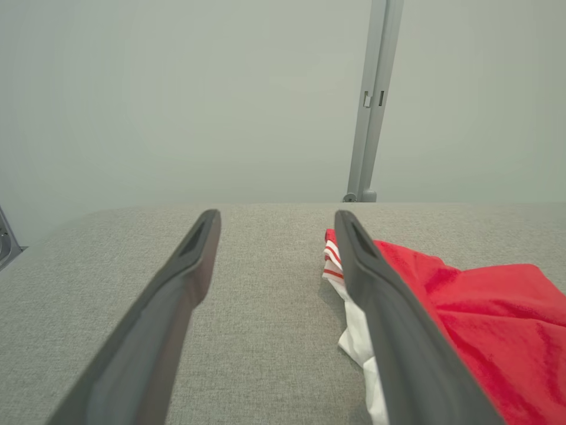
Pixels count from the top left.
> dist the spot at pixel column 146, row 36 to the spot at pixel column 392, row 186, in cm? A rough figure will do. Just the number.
71
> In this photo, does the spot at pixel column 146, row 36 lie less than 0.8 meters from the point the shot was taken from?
yes
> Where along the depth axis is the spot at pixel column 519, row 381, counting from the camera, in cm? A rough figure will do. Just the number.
19
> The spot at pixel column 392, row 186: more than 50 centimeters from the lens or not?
yes
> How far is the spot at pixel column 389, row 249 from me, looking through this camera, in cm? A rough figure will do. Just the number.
28
